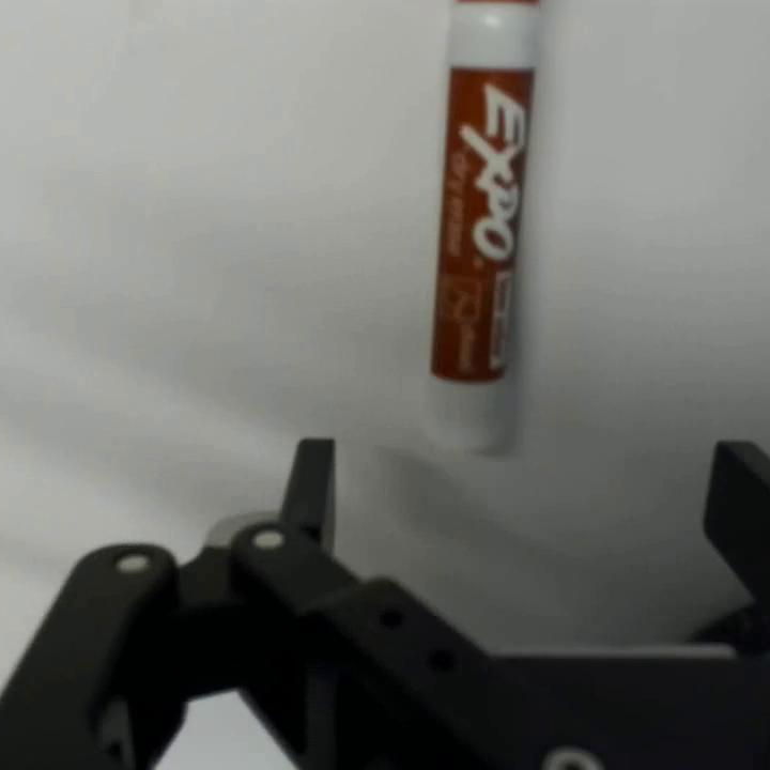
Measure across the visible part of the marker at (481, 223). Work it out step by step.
Real span: about 1.5 cm
Edges: (441, 221), (518, 226)
Apparent span = sqrt((518 - 441)^2 + (226 - 221)^2) = 77 px
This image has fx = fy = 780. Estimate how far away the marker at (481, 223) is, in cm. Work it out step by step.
Depth = focal length * real span / apparent span = 780 * 1.5 / 77 = 15.2 cm
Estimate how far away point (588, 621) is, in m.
0.217
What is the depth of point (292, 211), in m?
0.166
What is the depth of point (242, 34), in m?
0.151
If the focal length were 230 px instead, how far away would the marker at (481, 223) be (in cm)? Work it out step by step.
Depth = focal length * real span / apparent span = 230 * 1.5 / 77 = 4.5 cm
